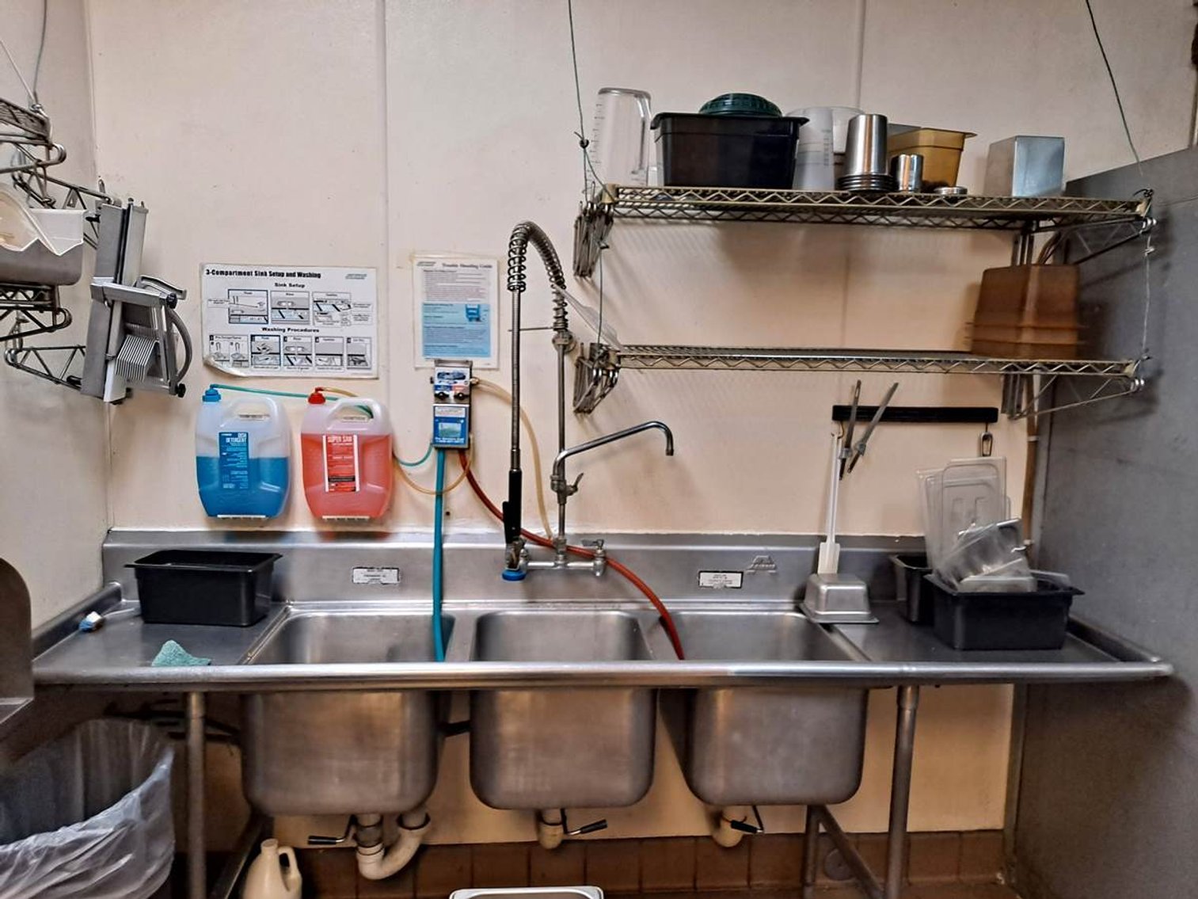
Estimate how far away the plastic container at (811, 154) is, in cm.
199.8
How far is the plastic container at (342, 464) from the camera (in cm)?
224.7
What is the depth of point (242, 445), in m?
2.161
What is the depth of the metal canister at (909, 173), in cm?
194.3
